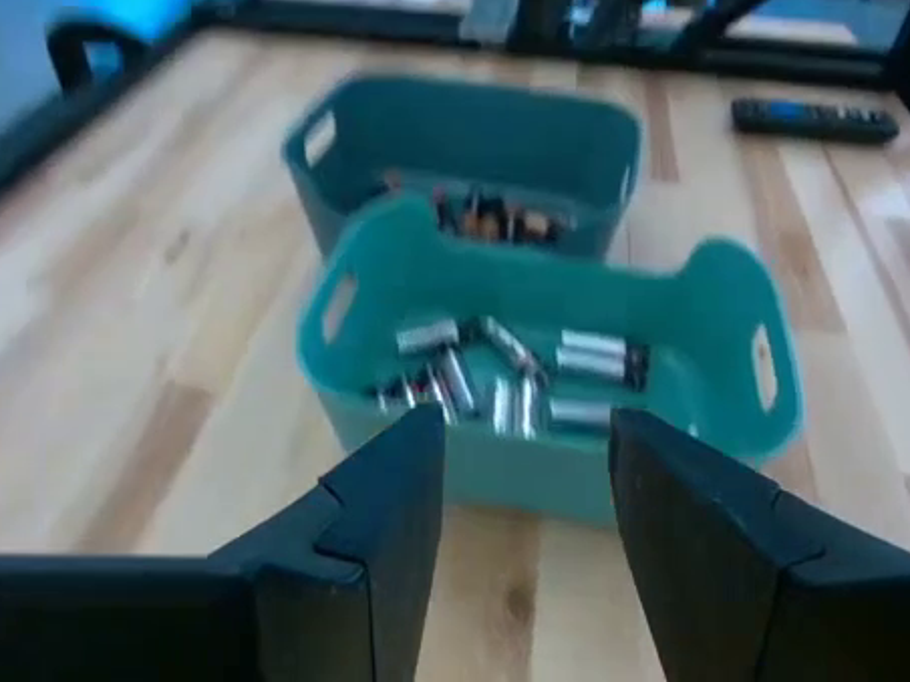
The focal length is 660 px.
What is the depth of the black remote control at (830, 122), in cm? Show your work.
Real size ≈ 14.2 cm
Edge pixels: (731, 112), (897, 129)
Size in the image = √((897 − 731)² + (129 − 112)²) = 167 px
Depth = focal length × real size ÷ size in the image = 660 × 14.2 ÷ 167 = 56.1 cm
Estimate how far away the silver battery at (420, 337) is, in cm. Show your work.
Real size ≈ 3.5 cm
Edge pixels: (396, 343), (457, 330)
Size in the image = √((457 − 396)² + (343 − 330)²) = 62 px
Depth = focal length × real size ÷ size in the image = 660 × 3.5 ÷ 62 = 37.3 cm
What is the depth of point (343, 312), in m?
0.339
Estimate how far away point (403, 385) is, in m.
0.336
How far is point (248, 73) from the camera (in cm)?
62.2
